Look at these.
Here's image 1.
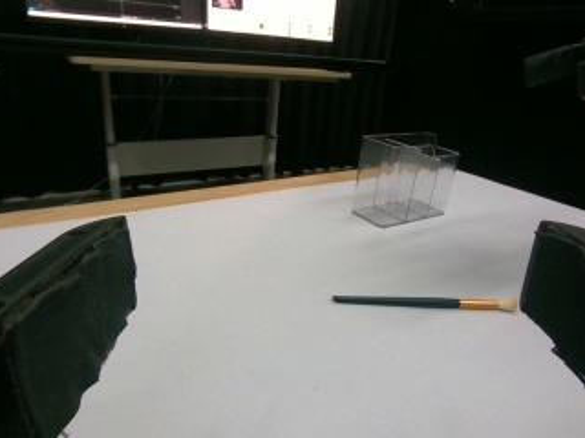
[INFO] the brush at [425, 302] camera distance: 339 millimeters
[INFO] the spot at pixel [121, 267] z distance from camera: 85 millimeters
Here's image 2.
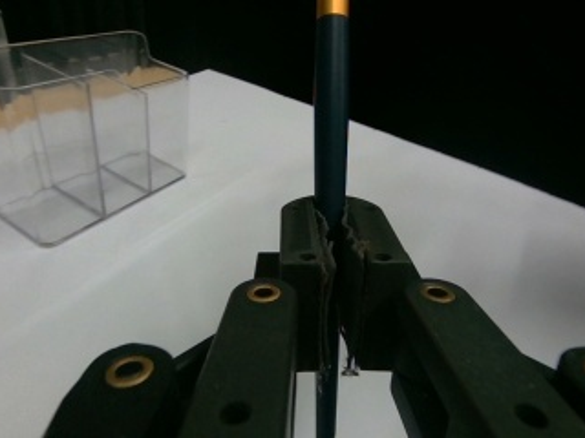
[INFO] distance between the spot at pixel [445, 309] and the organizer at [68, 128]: 226 millimeters
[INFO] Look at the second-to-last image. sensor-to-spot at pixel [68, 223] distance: 427 millimeters
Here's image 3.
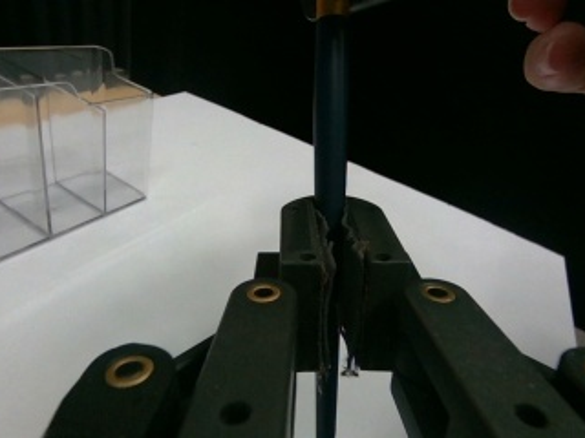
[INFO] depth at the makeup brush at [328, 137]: 80 millimeters
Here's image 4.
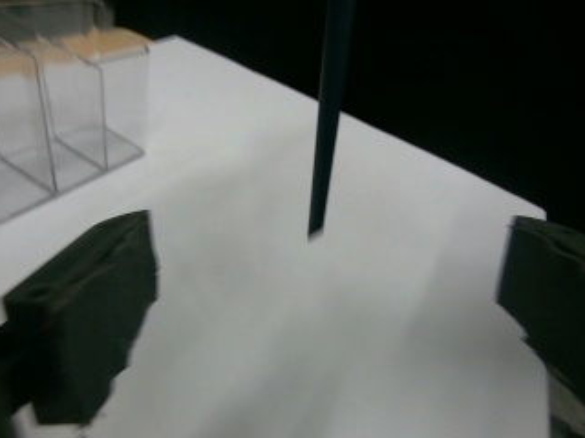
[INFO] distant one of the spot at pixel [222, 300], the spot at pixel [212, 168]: The spot at pixel [212, 168]
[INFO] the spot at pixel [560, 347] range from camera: 75 millimeters
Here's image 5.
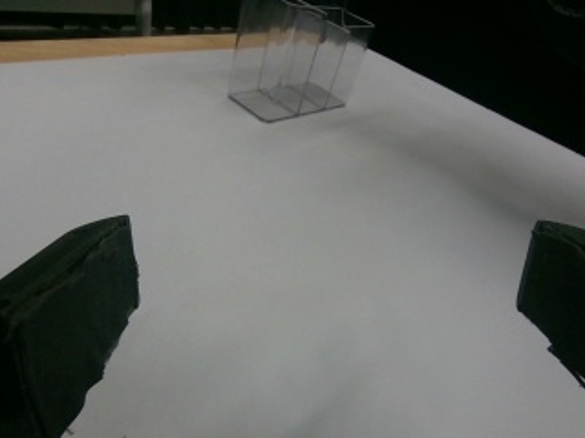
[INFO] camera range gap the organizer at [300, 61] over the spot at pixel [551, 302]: 261 millimeters
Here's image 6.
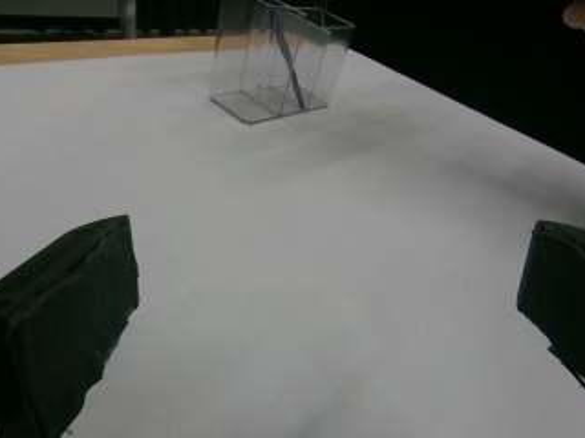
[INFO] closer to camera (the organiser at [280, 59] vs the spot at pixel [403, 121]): The organiser at [280, 59]
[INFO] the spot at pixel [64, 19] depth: 1822 millimeters
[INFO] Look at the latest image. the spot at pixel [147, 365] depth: 167 millimeters
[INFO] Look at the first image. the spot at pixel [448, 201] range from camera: 601 millimeters
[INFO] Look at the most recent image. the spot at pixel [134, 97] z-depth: 346 millimeters
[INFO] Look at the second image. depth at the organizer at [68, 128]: 221 millimeters
